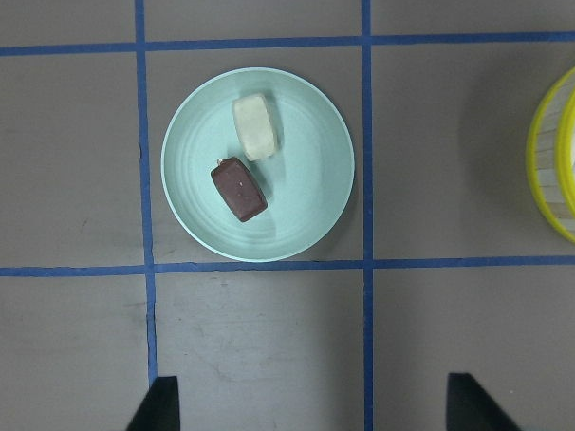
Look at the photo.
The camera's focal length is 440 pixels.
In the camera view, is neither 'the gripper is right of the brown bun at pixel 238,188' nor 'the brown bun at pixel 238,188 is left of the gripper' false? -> yes
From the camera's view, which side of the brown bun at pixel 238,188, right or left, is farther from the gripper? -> left
